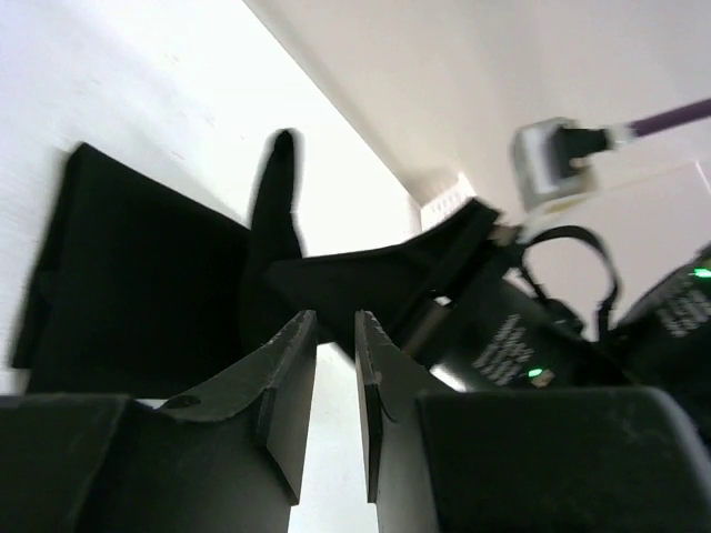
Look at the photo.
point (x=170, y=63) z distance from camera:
38cm.
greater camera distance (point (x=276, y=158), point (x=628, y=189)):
Point (x=628, y=189).
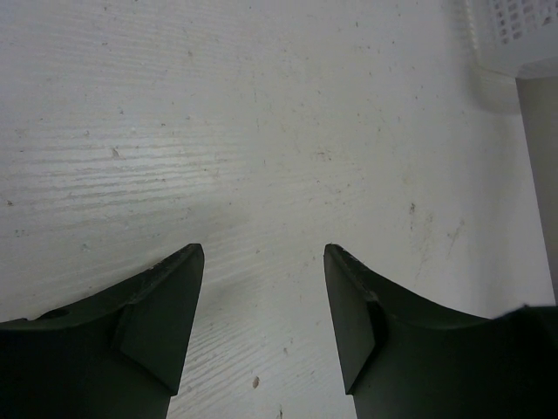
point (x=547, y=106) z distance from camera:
54cm.
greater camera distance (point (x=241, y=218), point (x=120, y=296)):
Point (x=241, y=218).
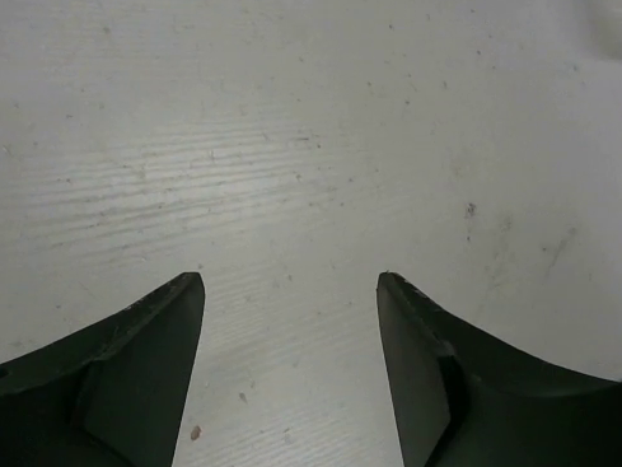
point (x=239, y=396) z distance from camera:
22cm.
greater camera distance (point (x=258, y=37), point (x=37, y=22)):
Point (x=258, y=37).
